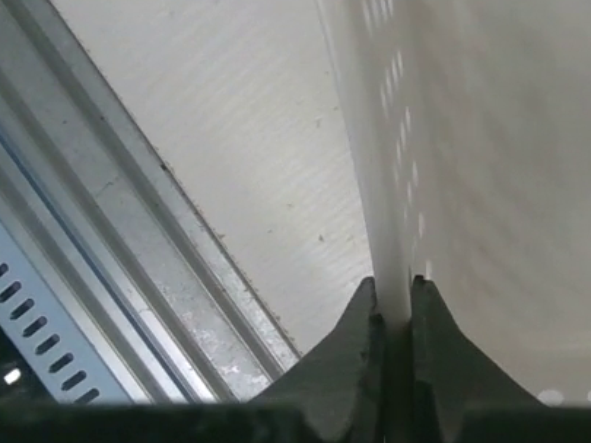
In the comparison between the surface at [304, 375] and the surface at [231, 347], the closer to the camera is the surface at [304, 375].
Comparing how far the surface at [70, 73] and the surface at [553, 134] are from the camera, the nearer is the surface at [553, 134].
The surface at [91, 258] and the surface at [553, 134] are 224mm apart.
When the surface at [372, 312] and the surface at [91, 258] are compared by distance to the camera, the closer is the surface at [372, 312].
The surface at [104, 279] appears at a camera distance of 321mm.
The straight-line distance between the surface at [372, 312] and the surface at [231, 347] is 199mm.
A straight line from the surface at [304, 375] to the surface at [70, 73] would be 254mm long.
